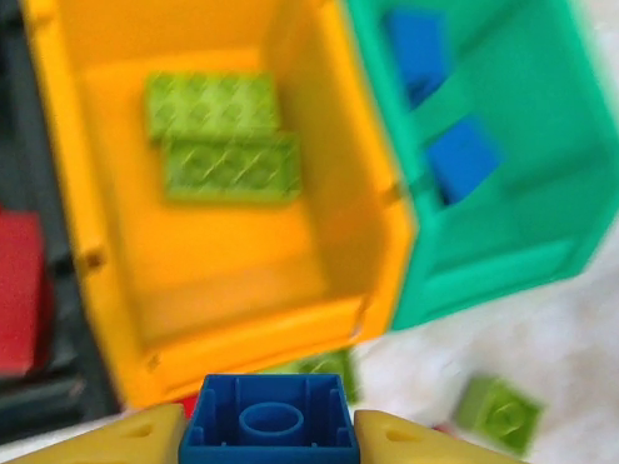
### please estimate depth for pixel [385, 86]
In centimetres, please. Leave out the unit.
20.3

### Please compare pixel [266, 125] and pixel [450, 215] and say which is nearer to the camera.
pixel [266, 125]

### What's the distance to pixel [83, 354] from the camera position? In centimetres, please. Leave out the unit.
16.2

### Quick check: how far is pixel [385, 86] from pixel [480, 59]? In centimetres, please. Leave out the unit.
12.4

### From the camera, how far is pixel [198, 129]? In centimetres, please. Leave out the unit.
23.4

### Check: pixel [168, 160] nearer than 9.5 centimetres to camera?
No

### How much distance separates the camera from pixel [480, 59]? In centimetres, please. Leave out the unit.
29.8

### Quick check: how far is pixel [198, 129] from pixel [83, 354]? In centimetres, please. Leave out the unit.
11.9

